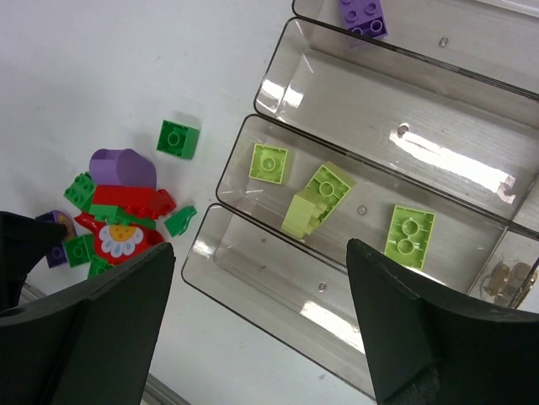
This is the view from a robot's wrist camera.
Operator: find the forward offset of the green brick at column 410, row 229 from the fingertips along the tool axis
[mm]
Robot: 76 mm
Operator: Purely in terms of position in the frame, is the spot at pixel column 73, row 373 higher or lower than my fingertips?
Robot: lower
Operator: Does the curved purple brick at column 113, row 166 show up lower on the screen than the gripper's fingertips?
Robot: no
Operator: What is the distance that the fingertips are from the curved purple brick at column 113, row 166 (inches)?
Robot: 8.5 in
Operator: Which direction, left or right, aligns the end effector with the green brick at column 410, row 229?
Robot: right
